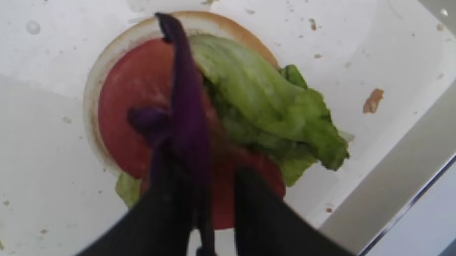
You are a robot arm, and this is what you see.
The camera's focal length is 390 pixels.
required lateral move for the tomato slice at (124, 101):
Left.
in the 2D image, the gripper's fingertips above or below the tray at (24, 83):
Below.
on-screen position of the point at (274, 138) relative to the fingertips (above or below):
Above.
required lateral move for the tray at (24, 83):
Left.
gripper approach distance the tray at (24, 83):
6.6 centimeters.
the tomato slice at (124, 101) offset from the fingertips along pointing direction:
3.9 centimeters.
